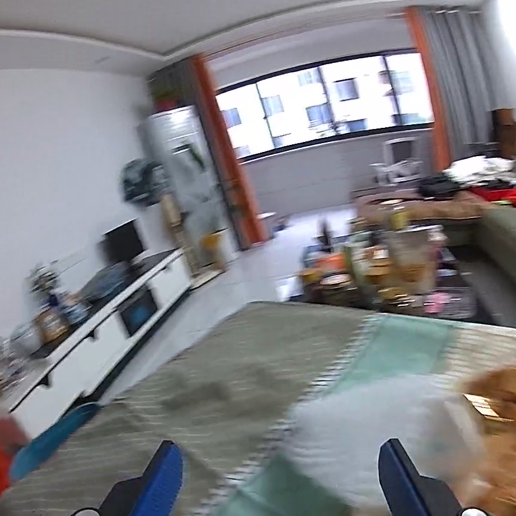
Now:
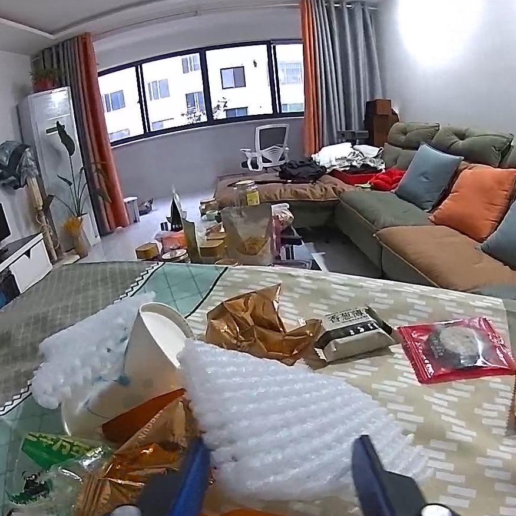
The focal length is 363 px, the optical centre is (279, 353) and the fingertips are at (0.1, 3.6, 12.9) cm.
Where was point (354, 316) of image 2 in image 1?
out of view
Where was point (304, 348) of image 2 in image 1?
out of view
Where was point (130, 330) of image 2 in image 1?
[434, 423]
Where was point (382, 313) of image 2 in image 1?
out of view
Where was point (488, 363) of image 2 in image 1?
out of view
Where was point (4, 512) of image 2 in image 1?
out of view
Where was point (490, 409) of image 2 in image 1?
out of view
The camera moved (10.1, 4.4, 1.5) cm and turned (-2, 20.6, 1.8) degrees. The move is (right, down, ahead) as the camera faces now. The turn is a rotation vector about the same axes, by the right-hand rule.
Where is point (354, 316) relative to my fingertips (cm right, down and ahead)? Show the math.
Same point in image 1: out of view, so can't triangulate
Depth ≈ 27.3 cm
Right of the camera ≈ 5.8 cm
Down from the camera ≈ -2.8 cm
From the fingertips = (right, down, depth) - fingertips = (5.8, -2.8, 27.3) - (0.1, 3.6, 12.9) = (5.7, -6.4, 14.4) cm
Between the fingers? no
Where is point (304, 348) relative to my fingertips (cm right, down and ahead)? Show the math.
Same point in image 1: out of view, so can't triangulate
Depth ≈ 24.0 cm
Right of the camera = (x - centre x) · depth / focal length = (304 - 279) · 24.0 / 363 = 1.7 cm
Down from the camera = (y - centre y) · depth / focal length = (348 - 353) · 24.0 / 363 = -0.3 cm
From the fingertips = (right, down, depth) - fingertips = (1.7, -0.3, 24.0) - (0.1, 3.6, 12.9) = (1.6, -3.9, 11.1) cm
Between the fingers? no
